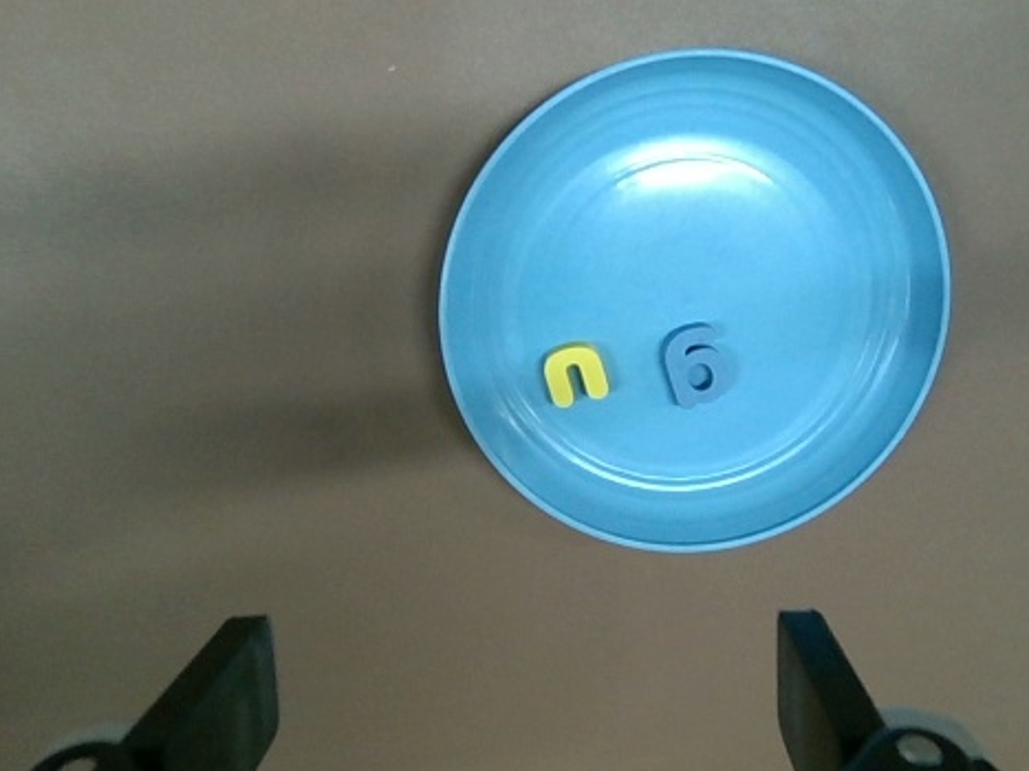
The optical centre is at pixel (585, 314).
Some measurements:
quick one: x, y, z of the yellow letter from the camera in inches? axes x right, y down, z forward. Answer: (-0.1, 0.7, 13.5)
